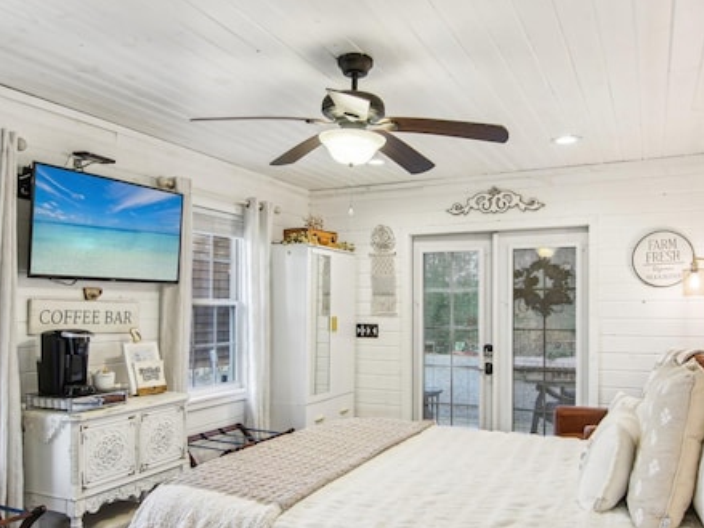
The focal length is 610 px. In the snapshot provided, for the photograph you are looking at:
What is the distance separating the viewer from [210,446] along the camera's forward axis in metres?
4.31

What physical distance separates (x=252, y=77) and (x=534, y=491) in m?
2.21

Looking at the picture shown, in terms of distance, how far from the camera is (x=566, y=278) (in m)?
4.81

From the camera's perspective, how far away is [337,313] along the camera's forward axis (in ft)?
17.2

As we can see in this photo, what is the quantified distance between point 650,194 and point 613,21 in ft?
8.32

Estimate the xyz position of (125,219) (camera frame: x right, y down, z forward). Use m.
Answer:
(-1.35, -0.27, 3.71)

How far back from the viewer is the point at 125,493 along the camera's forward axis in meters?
3.22

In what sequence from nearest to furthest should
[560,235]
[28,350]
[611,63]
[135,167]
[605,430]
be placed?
[605,430] → [611,63] → [28,350] → [135,167] → [560,235]

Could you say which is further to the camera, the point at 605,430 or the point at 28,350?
the point at 28,350

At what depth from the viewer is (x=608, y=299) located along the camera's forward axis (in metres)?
4.53

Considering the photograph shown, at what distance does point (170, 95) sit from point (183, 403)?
1.75 metres

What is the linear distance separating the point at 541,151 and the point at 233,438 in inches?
121

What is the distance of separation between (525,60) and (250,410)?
10.7ft

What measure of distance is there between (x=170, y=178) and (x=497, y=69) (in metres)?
2.30

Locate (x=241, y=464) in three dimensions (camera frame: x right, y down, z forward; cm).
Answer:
(-48, 87, 268)

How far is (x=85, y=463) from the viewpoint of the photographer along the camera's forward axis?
3.02 metres

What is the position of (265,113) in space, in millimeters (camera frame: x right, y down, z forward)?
(-489, -859, 3483)

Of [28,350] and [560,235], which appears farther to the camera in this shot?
[560,235]

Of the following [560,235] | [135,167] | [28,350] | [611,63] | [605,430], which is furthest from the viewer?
[560,235]

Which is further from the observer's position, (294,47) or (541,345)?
(541,345)

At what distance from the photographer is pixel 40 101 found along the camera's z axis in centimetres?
332

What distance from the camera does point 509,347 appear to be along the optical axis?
4974 millimetres

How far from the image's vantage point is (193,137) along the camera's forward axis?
3.98 meters
